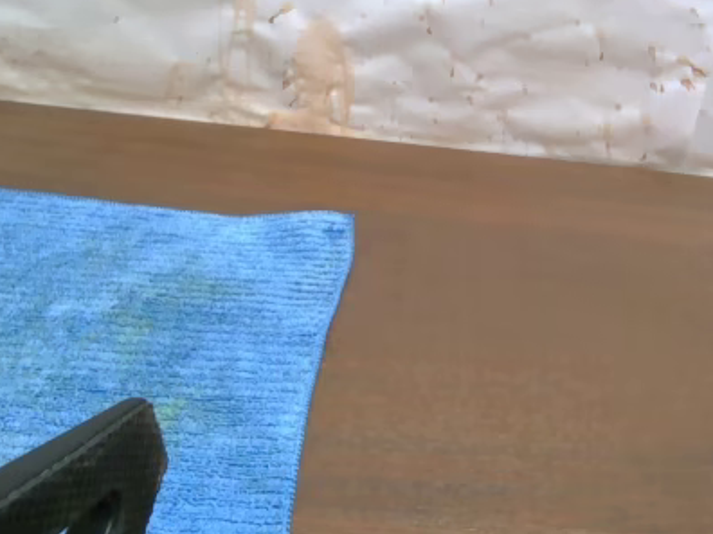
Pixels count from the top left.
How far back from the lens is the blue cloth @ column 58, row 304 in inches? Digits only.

13.7

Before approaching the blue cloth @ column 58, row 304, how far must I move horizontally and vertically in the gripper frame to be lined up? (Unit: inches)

left by 9.3, then down by 5.0

